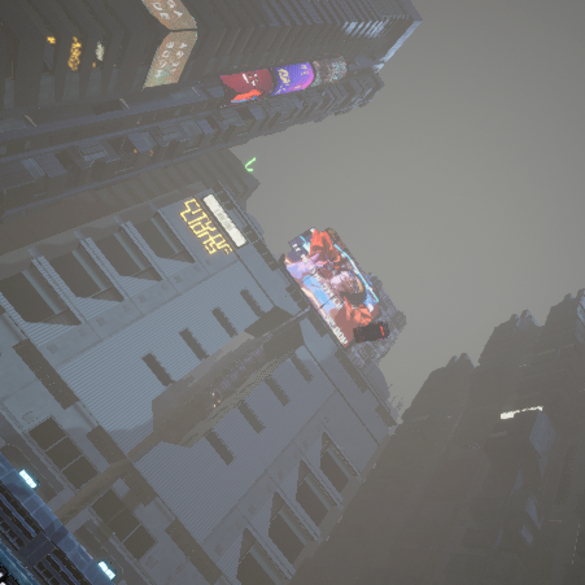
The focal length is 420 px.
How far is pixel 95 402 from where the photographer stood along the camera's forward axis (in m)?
46.0

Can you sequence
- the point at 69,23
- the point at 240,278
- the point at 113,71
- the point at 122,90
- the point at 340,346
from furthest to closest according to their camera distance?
the point at 340,346, the point at 240,278, the point at 122,90, the point at 113,71, the point at 69,23

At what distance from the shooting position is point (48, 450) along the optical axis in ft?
137

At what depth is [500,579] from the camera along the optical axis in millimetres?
36522

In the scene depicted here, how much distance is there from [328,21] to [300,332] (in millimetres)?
53433

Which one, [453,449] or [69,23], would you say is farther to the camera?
[453,449]

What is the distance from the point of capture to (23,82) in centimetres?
4411

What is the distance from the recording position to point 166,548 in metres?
43.6

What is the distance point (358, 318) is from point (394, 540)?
3623 centimetres

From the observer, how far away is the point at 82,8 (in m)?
46.5

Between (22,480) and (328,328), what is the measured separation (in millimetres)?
53573

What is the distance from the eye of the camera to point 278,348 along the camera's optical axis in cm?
7188

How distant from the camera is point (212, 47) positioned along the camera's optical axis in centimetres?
5942

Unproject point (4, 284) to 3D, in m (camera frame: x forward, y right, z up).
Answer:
(46.69, -31.59, 0.58)

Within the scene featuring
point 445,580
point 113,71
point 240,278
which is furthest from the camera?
point 240,278

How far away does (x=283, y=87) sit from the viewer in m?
78.2

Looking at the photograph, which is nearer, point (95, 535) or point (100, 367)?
point (95, 535)

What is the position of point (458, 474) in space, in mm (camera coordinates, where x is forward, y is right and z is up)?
(58627, 24653, -27099)

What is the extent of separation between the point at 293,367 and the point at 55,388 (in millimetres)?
31483

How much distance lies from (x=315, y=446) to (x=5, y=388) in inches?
1536

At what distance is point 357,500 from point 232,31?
232ft

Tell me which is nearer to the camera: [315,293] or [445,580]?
[445,580]

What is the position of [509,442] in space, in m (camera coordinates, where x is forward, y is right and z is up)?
(49.30, 26.92, -18.83)
